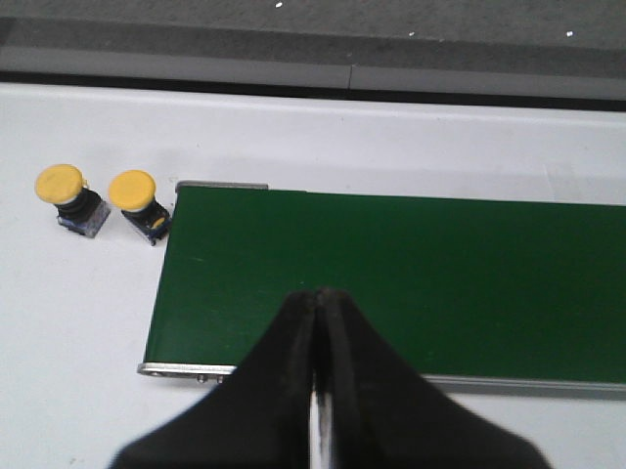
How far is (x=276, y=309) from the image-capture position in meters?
0.361

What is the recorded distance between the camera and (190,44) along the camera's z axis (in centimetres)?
47.8

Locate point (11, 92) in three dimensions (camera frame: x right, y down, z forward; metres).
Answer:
(-0.336, -0.134, 0.537)

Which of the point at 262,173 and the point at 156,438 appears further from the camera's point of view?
the point at 262,173

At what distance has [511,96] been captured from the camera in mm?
555

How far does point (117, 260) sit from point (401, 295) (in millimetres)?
262

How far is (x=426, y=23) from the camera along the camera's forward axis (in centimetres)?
47.2

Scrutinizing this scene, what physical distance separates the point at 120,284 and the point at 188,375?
0.442 feet

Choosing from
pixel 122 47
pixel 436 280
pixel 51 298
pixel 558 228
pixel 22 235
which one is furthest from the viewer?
pixel 122 47

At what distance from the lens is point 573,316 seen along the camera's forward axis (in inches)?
14.33

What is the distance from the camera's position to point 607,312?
14.42 inches

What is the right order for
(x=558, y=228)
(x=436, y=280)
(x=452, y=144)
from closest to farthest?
(x=436, y=280) → (x=558, y=228) → (x=452, y=144)

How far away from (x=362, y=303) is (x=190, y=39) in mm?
306

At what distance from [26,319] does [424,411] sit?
1.460 ft

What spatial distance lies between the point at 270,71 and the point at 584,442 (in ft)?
1.476

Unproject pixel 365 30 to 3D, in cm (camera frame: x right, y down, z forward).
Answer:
(5.0, -17.6, 46.5)

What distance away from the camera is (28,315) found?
1.379 ft

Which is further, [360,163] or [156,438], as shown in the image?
[360,163]

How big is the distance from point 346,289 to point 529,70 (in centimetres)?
30.8

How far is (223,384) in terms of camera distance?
3.03 inches

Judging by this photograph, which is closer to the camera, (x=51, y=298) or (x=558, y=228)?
(x=558, y=228)

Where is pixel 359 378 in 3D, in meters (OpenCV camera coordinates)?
(0.007, 0.026, 0.075)

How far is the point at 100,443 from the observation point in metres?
0.376
